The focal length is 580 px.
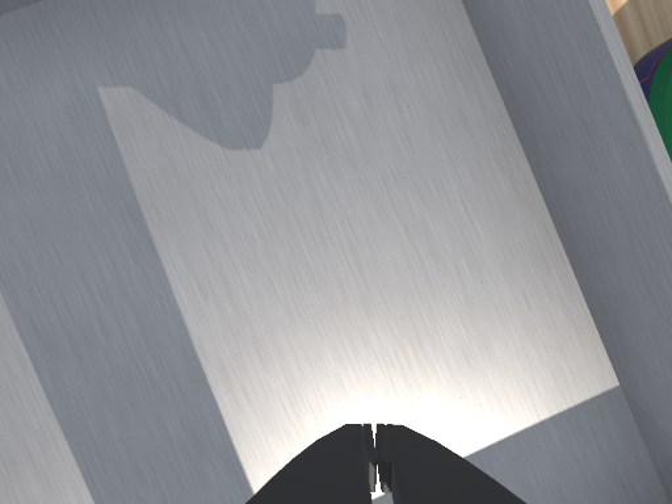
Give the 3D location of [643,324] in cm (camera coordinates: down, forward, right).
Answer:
(2.7, 21.6, 11.5)

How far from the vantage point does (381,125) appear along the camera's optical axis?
0.247 metres

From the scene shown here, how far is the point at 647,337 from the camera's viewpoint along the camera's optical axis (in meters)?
0.217

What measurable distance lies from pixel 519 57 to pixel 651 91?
0.056 m

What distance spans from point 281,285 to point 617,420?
0.520 ft

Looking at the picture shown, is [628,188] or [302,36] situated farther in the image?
[302,36]

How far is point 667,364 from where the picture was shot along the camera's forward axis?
0.692 ft

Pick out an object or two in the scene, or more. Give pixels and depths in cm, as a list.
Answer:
- bin (328, 246): 24.4 cm

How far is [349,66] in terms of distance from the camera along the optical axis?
9.69 inches

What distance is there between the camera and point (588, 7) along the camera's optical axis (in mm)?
174

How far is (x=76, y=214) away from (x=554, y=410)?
218mm

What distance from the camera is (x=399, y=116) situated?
247 millimetres

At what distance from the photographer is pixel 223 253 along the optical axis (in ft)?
0.789

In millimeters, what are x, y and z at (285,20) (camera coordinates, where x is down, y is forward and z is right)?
(-98, 244, -21)

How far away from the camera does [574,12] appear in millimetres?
181

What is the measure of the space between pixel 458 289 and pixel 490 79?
3.63 inches

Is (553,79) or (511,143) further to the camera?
(511,143)
